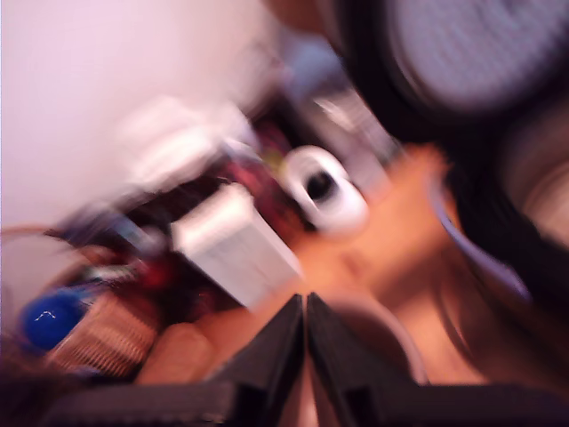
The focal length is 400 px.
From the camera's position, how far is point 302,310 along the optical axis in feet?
0.38

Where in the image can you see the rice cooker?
(524, 196)

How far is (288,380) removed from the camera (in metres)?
0.10

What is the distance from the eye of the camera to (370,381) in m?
0.08

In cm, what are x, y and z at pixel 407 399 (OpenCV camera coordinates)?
(1.6, 2.5, 5.4)

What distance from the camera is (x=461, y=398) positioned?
54 millimetres

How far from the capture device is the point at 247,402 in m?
0.06

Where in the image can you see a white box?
(236,245)

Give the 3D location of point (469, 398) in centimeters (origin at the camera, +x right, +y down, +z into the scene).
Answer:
(2.5, 2.5, 5.4)

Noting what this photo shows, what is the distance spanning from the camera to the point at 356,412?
65mm

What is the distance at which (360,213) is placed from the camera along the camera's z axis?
0.47 metres

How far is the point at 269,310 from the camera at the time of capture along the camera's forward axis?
1.492 ft
